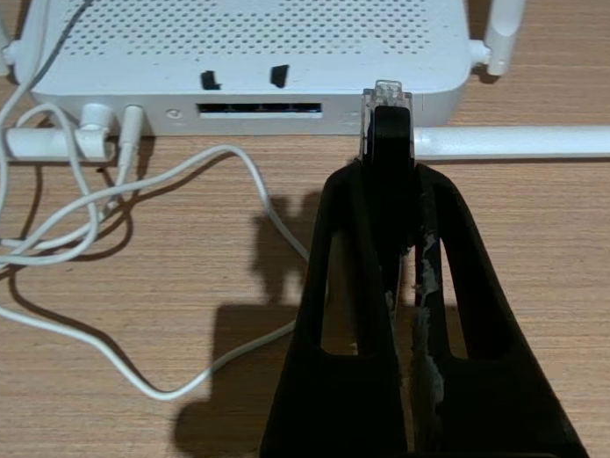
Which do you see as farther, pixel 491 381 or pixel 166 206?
pixel 166 206

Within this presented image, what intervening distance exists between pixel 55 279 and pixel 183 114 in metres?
0.09

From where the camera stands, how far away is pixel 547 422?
7.3cm

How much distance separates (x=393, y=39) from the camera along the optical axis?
0.25m

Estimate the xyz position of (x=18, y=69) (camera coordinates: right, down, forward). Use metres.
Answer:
(-0.125, -0.070, 0.256)

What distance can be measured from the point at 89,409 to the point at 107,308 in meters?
0.04

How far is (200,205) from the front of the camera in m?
0.27

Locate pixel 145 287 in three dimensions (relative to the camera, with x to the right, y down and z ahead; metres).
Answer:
(-0.068, 0.025, 0.253)

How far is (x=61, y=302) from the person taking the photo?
25.2 cm

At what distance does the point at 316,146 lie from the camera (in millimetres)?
276

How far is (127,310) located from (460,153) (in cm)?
15.8

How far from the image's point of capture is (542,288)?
24.0 centimetres

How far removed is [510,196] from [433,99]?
0.191 ft

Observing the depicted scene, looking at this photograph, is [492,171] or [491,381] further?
[492,171]

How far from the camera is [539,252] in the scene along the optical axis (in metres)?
0.25

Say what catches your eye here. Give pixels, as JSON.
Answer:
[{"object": "ethernet cable", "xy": [387, 98]}]

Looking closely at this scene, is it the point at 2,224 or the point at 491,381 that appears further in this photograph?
the point at 2,224

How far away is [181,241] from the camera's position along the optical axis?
0.26m
